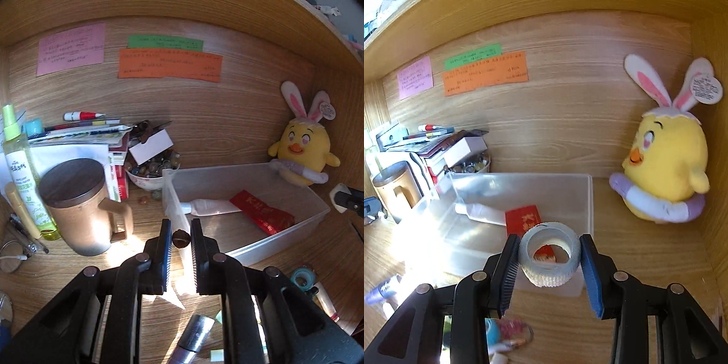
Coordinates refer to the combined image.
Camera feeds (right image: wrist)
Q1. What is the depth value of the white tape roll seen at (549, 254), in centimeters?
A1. 21.9 cm

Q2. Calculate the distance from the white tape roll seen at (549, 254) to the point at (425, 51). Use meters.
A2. 0.479 m

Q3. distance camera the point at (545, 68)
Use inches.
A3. 12.3 in

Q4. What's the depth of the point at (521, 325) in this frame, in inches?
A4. 6.5 in

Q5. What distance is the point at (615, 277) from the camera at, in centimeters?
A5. 7.3 cm

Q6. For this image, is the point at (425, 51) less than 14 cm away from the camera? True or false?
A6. False

